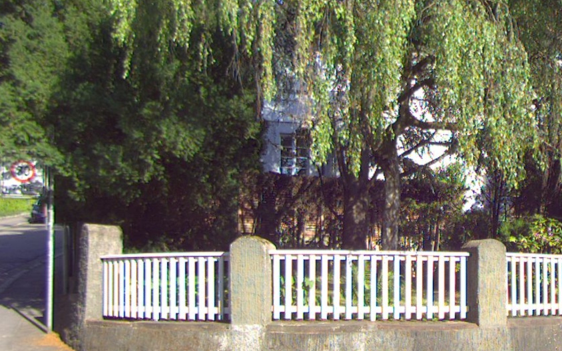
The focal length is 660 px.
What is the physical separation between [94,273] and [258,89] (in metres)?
4.45

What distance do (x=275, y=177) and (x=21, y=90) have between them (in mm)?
10342

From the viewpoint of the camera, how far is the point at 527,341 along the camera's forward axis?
310 inches

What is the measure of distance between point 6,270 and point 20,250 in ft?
20.0

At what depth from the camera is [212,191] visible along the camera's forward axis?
44.6ft

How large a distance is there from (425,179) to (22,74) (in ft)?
43.4

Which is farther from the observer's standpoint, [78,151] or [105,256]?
[78,151]

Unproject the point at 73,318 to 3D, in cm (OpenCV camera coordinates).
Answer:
(-277, 191, 953)

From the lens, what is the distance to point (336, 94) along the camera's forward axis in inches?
294

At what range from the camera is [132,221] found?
15.5 m

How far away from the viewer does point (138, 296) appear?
29.1 feet

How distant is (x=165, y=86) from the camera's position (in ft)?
35.3

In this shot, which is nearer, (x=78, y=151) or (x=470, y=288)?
(x=470, y=288)

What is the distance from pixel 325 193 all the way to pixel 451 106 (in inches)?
543

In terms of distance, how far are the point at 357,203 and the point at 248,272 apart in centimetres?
850

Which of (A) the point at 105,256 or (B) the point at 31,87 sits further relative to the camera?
(B) the point at 31,87

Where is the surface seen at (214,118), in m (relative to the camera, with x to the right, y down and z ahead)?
(-1.15, -0.95, 12.56)

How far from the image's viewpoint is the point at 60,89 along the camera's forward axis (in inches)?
416

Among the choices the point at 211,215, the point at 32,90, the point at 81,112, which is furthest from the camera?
the point at 211,215

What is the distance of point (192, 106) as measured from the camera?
10365 millimetres

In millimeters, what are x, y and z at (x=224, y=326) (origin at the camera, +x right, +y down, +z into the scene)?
(-649, 1703, 7861)

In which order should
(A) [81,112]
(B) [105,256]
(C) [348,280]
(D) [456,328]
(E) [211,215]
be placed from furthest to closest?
(E) [211,215]
(A) [81,112]
(B) [105,256]
(C) [348,280]
(D) [456,328]

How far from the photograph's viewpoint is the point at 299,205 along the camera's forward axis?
20944 mm
